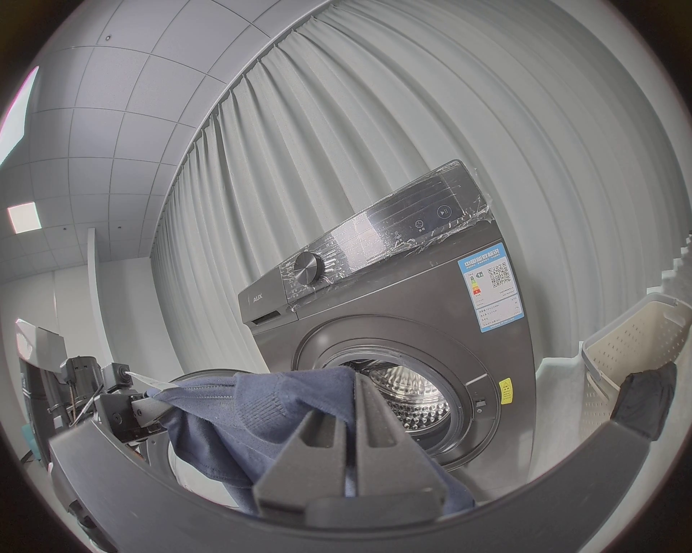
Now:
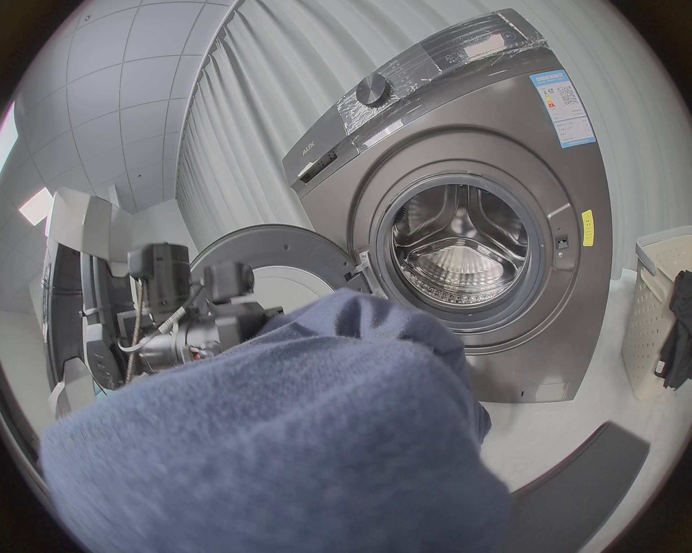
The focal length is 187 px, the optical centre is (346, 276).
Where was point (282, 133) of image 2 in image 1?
[252, 233]
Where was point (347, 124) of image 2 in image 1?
[288, 291]
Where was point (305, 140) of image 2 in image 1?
[255, 289]
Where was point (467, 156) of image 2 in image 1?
[389, 337]
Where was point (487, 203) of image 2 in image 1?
hidden
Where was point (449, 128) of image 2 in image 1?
[373, 314]
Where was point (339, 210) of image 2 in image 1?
[285, 356]
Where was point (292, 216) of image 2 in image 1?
hidden
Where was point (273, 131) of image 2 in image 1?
[244, 229]
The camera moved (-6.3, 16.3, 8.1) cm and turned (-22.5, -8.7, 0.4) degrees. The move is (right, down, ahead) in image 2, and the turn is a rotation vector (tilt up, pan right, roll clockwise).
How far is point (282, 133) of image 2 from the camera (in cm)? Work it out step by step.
In image 1: (252, 233)
Lens distortion: too large to triangulate
Estimated depth ≈ 93.9 cm
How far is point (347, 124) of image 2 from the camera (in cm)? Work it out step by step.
In image 1: (288, 291)
Lens distortion: too large to triangulate
Estimated depth ≈ 28.2 cm
